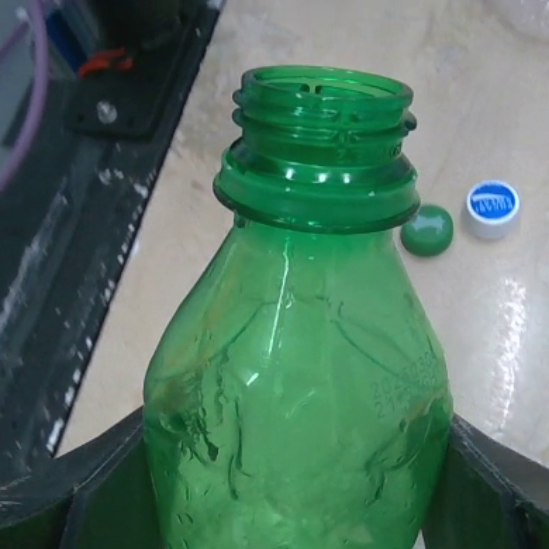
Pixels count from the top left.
Query: Is the white cap at pixel (x=491, y=203)'s width under 5 centimetres?
Result: yes
Query: distance from the white cap at pixel (x=491, y=203) to the green bottle at pixel (x=297, y=397), in cm? Just the number.
Result: 26.2
Query: Is the green bottle nearer the camera than the white cap at pixel (x=491, y=203), or is it the reverse?
Result: green bottle
